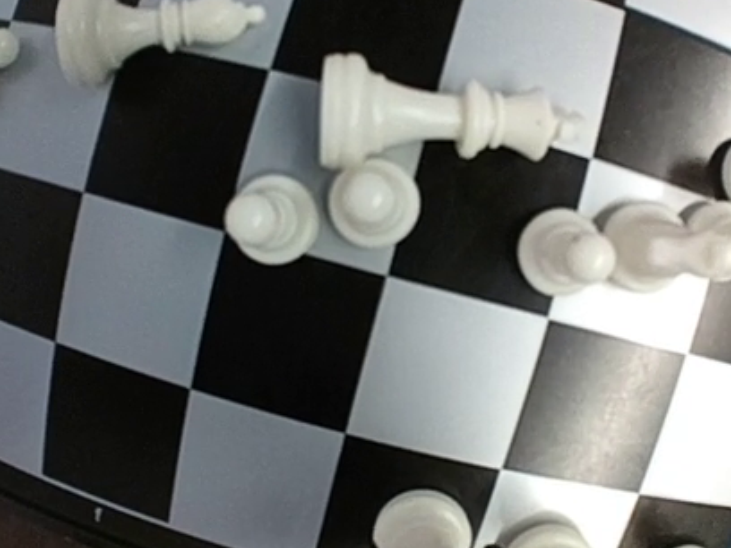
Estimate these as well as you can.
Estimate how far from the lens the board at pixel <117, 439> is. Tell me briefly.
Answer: 12cm.
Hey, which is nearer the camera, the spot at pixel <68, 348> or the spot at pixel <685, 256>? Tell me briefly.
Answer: The spot at pixel <685, 256>, it seems.
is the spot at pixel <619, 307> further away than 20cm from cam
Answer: No.
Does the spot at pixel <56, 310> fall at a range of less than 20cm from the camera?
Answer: Yes.
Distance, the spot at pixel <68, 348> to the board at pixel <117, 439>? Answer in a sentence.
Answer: My estimate is 2cm.
